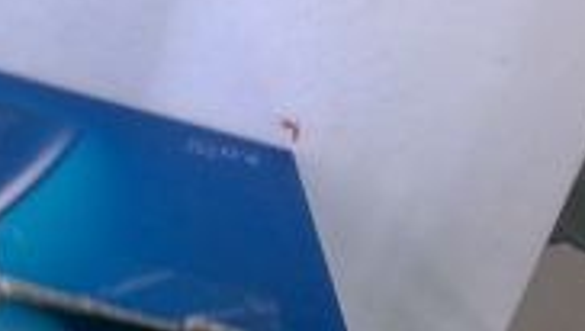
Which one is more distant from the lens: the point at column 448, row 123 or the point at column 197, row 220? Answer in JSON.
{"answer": "point at column 448, row 123"}
